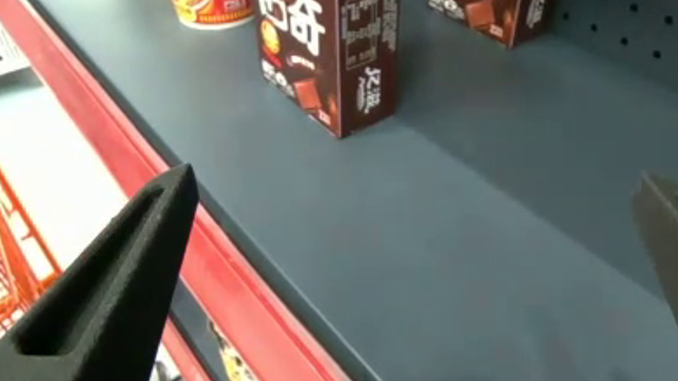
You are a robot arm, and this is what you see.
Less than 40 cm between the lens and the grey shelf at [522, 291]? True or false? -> True.
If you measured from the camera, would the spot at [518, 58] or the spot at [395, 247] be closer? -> spot at [395, 247]
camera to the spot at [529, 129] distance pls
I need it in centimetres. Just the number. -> 34.3
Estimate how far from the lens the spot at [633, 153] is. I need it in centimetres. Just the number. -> 32.0
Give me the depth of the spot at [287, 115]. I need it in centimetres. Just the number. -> 36.6
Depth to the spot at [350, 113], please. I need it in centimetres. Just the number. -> 33.7
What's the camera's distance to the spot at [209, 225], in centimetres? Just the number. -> 29.9
